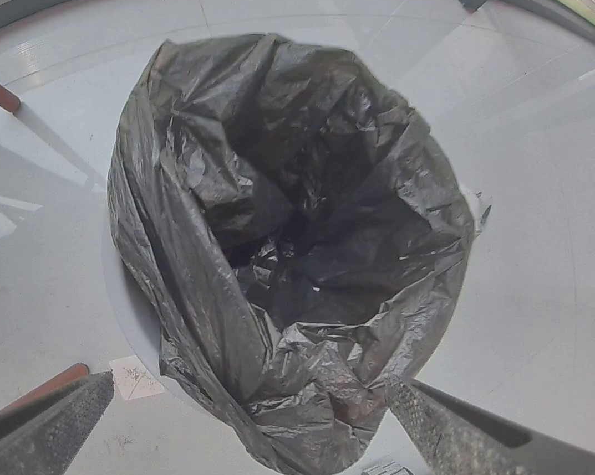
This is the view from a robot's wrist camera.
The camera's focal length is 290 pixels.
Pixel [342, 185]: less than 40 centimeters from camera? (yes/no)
Yes
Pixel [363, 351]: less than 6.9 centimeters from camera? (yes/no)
No
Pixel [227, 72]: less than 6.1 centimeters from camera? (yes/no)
No
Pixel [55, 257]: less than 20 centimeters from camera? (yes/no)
No
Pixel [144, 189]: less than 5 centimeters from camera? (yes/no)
No
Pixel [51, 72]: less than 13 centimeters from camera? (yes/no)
No
